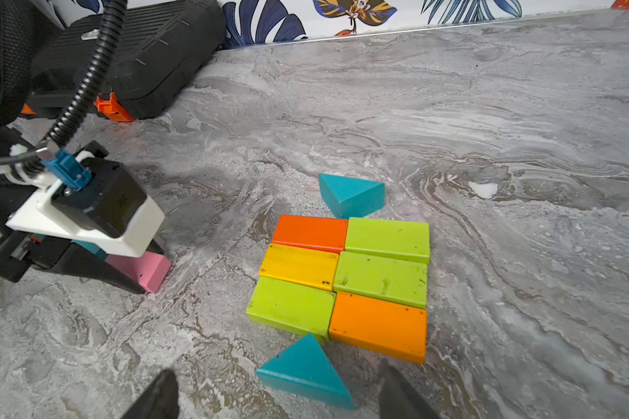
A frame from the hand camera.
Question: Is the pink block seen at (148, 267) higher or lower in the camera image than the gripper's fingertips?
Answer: higher

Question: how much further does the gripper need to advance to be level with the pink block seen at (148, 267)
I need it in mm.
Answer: 159 mm

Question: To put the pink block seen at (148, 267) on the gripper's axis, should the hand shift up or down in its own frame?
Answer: down

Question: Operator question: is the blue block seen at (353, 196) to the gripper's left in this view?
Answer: nope

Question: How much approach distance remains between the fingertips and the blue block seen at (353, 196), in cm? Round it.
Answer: 17 cm

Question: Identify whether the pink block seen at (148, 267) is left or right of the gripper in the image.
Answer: left

